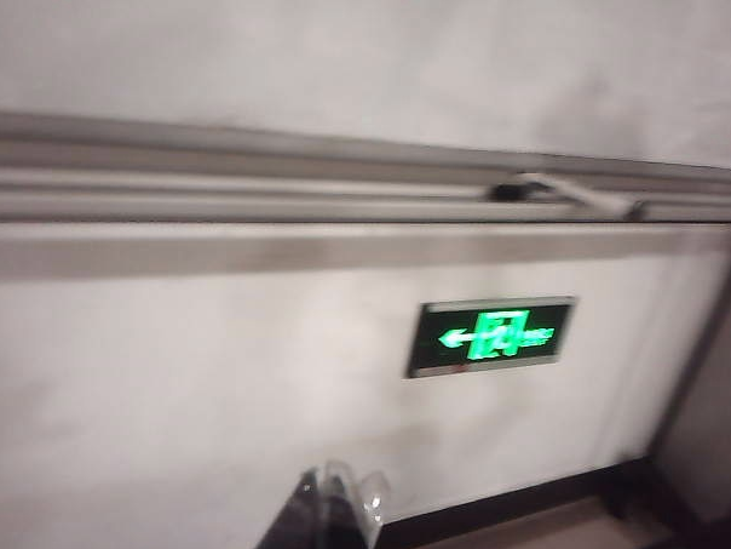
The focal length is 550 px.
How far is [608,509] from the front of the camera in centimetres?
154.6

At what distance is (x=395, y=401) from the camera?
1079 mm

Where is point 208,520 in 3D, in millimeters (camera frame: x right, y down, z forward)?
(-287, 451, 1019)

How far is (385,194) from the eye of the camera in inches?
18.19

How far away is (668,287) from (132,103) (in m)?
1.272

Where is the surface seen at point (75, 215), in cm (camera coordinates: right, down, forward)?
(-18.5, -3.8, 35.4)

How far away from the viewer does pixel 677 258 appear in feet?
4.122

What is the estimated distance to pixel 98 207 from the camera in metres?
0.354

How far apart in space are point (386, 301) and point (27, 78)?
0.677 m

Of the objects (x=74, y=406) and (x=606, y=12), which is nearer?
(x=606, y=12)

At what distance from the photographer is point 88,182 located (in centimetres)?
36.4

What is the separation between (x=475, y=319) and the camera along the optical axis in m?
1.067

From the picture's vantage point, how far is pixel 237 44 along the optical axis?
1.296 ft

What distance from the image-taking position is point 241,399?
3.025ft

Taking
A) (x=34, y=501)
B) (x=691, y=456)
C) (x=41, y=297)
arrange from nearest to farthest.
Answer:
(x=41, y=297), (x=34, y=501), (x=691, y=456)

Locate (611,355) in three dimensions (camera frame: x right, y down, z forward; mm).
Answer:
(593, 195, 1322)

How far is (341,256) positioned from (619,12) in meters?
0.510

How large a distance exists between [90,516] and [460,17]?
92.4 centimetres

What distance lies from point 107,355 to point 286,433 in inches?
13.82

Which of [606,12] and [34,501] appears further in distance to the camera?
[34,501]

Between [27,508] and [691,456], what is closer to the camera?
[27,508]

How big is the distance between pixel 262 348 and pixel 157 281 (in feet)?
0.670

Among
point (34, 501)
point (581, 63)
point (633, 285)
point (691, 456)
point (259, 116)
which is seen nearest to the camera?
point (259, 116)
